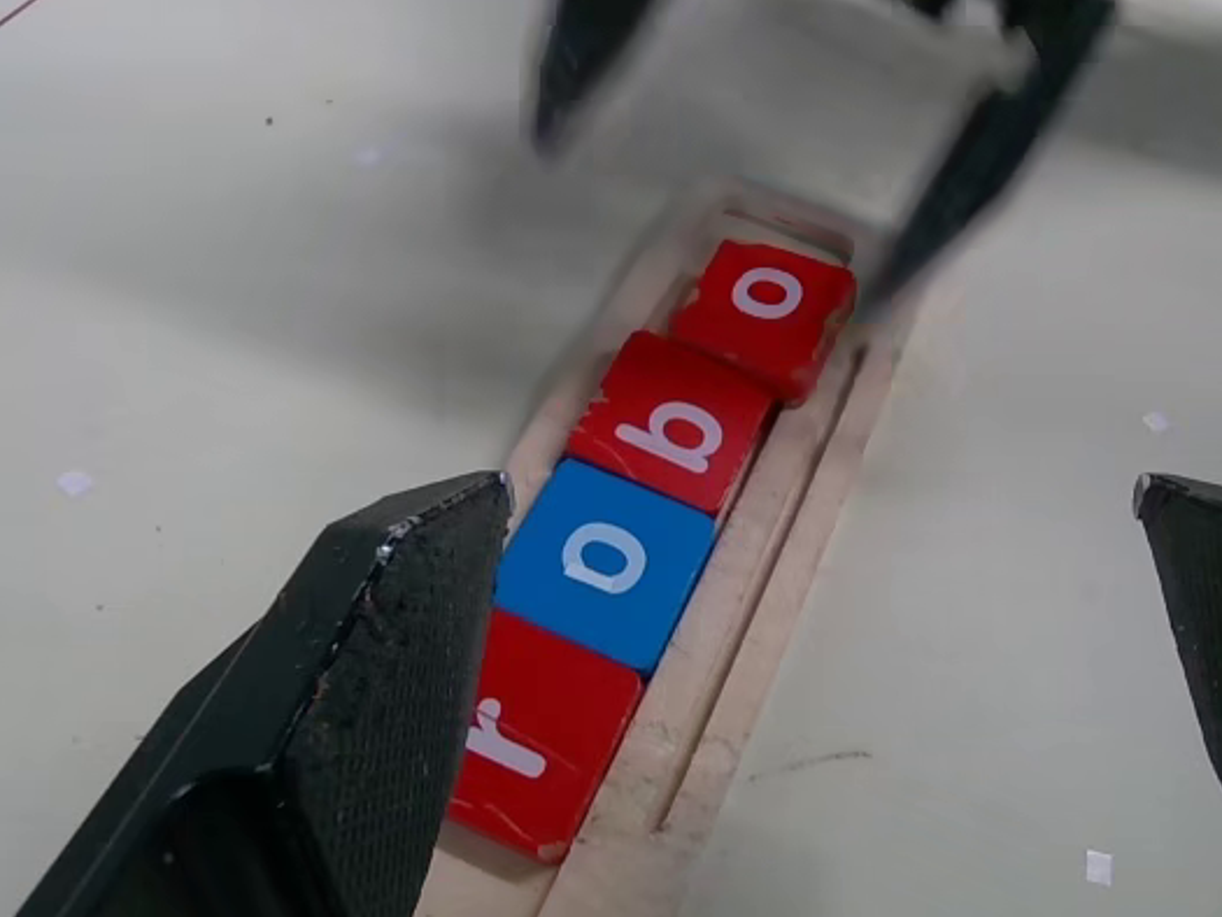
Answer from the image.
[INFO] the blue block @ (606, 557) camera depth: 158 mm.
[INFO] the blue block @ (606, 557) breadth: 31 mm.
